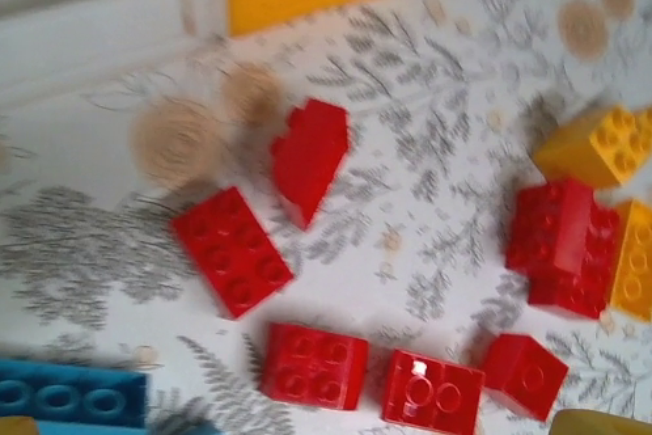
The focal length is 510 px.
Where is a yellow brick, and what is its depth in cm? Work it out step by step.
Position in the image: (644, 228)
Edges: (636, 316), (644, 204)
Apparent size = sqrt((644 - 636)^2 + (316 - 204)^2) = 112 px
True size ≈ 6.4 cm
Depth = focal length * true size / apparent size = 510 * 6.4 / 112 = 29.1 cm
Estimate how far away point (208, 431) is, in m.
0.204
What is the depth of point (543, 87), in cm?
29.7
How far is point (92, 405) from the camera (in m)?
0.183
